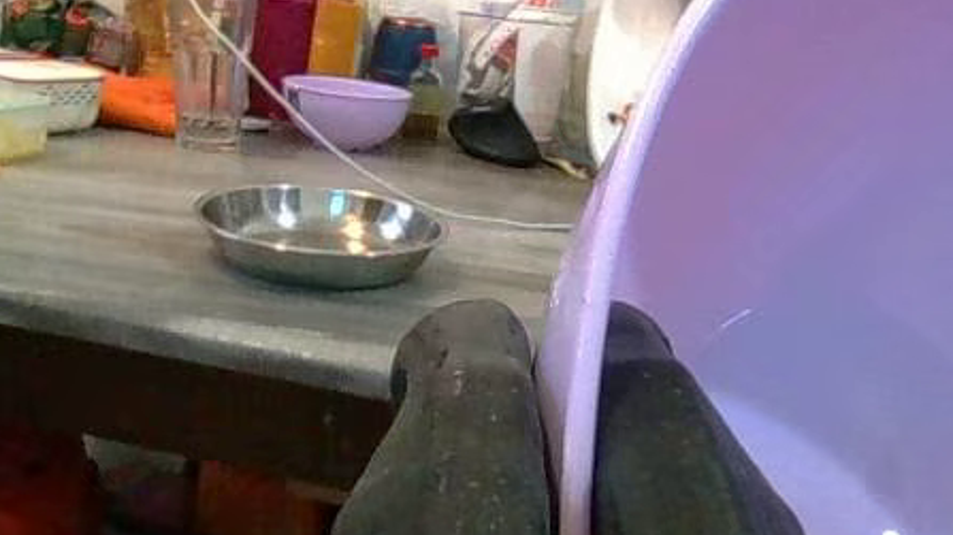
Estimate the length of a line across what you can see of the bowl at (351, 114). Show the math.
True size ~ 11.3 cm
Edge pixels: (294, 108), (402, 120)
Size in pixels = sqrt((402 - 294)**2 + (120 - 108)**2) = 109 px
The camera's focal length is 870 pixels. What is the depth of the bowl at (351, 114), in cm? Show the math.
Distance from the camera = focal length * true size / size in pixels = 870 * 11.3 / 109 = 90.2 cm
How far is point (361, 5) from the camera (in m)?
1.00
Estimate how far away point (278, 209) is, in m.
0.59
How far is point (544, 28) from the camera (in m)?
0.97
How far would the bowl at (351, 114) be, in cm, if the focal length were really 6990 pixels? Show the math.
Distance from the camera = focal length * true size / size in pixels = 6990 * 11.3 / 109 = 724.7 cm
